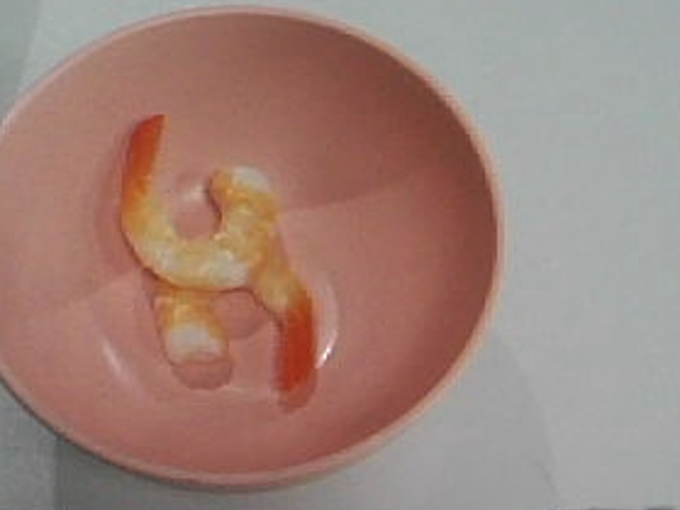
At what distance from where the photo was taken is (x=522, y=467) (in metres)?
0.331

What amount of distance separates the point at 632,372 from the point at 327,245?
0.308ft

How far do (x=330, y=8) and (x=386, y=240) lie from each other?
0.106 meters

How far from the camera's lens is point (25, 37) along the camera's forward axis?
396 millimetres

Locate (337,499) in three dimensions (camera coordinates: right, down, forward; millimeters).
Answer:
(-1, 66, 326)

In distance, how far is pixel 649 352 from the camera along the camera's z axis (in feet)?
1.145

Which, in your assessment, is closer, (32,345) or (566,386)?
(32,345)

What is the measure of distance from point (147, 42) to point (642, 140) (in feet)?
0.525

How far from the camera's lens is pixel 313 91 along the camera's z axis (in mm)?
337

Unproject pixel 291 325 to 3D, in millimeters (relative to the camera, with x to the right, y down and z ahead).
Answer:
(-14, 20, 335)

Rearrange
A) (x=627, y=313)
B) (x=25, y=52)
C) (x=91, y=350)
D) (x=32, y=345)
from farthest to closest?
(x=25, y=52), (x=627, y=313), (x=91, y=350), (x=32, y=345)

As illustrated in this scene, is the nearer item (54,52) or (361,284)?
(361,284)

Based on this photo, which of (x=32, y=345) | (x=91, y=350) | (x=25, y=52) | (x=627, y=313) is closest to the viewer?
(x=32, y=345)

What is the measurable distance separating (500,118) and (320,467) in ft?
0.525

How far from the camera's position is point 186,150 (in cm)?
34.5

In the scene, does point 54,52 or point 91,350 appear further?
point 54,52

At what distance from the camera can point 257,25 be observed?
0.327 metres

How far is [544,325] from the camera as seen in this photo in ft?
1.156

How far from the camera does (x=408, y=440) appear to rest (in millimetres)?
334

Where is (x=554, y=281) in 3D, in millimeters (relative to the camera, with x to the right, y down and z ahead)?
(63, 8, 359)

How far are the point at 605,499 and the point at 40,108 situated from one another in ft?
0.603

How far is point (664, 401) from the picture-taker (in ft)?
1.123

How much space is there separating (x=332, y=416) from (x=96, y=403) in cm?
6.3
